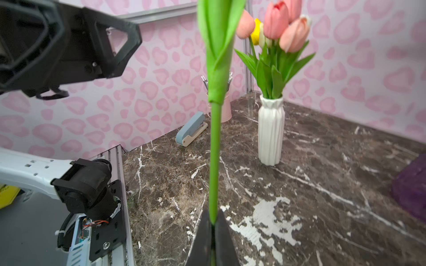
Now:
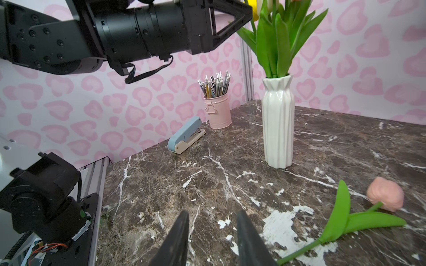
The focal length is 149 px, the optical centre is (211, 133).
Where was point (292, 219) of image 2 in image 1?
[274, 207]
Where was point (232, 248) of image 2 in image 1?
[230, 226]
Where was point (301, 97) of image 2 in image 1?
[296, 94]
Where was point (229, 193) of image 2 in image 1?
[229, 185]
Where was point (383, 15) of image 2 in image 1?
[374, 32]
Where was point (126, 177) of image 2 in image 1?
[141, 166]
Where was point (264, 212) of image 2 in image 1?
[254, 200]
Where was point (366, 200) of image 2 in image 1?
[328, 195]
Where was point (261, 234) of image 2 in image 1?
[251, 217]
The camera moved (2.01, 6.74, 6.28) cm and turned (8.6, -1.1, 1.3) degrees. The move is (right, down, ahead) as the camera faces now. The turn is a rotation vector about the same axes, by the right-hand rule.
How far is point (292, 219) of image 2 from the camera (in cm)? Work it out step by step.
Match in image 1: (274, 207)
Lens distortion: small, but non-square pixels can throw off triangulation
Depth ≈ 23.3 cm
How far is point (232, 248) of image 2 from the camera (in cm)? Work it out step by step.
Match in image 1: (230, 226)
Lens distortion: small, but non-square pixels can throw off triangulation
Depth ≈ 21.8 cm
